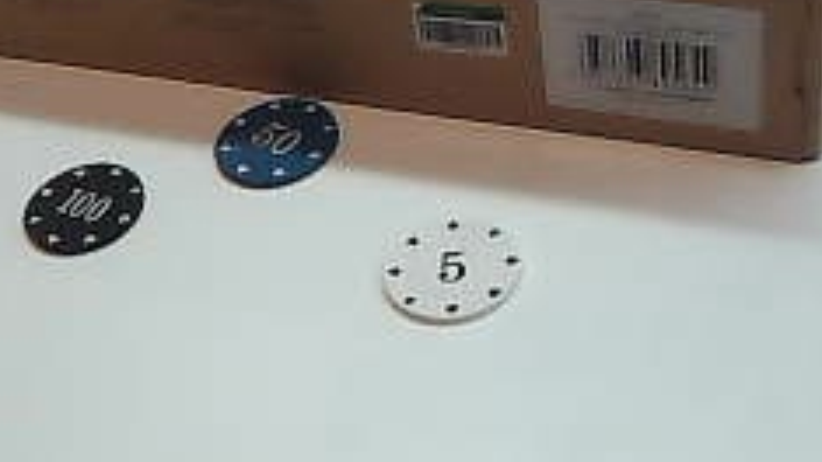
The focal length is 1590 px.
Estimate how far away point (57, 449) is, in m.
0.427
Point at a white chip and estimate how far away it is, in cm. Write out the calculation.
Pixel: (459, 267)
Edge pixels: (383, 271), (522, 271)
Apparent size = 522 − 383 = 139 px
Actual size ≈ 3.9 cm
Distance from the camera = focal length × actual size ÷ apparent size = 1590 × 3.9 ÷ 139 = 44.6 cm
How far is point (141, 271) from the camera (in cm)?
46.6
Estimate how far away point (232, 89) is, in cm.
51.5
